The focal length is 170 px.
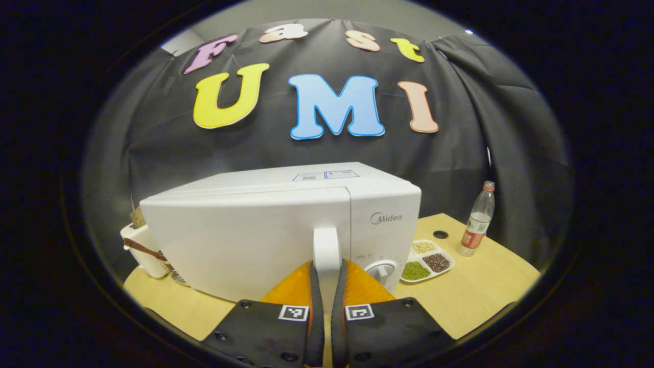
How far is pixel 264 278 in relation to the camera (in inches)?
6.81

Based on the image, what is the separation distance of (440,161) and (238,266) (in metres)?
0.829

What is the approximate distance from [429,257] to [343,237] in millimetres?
341

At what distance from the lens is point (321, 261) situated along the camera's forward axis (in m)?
0.124

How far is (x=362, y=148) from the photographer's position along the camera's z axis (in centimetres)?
59.0

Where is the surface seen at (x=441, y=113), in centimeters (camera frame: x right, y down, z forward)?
(60.0, -43.8, 60.9)

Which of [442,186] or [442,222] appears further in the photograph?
[442,186]

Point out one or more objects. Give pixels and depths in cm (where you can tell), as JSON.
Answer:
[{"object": "plastic bottle", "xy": [476, 220]}, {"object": "white container", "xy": [150, 263]}, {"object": "microwave", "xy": [286, 225], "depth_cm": 15.3}, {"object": "round dial", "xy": [380, 271], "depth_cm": 16.8}]

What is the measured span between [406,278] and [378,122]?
605 millimetres

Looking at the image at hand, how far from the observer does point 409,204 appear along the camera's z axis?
155 millimetres

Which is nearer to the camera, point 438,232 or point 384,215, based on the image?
point 384,215

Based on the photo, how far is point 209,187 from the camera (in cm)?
19.7

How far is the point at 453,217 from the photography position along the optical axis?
0.660 metres

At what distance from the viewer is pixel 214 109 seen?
46.0 cm

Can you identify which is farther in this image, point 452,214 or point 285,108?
point 452,214

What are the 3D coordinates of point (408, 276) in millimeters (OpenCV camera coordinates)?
(187, 232, 285)

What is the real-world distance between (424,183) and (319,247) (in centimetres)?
65.6

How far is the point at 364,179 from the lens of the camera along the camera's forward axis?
0.203m
